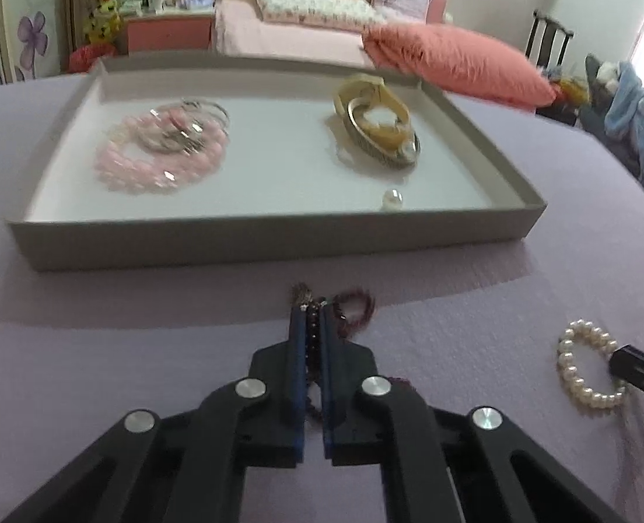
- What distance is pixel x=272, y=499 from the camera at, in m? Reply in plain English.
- It's about 0.113 metres away.
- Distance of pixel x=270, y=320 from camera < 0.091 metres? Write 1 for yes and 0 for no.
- 0
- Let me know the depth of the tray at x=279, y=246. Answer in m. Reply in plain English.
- Roughly 0.173 metres from the viewpoint.
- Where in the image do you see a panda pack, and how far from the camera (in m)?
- I don't see any panda pack in this image.
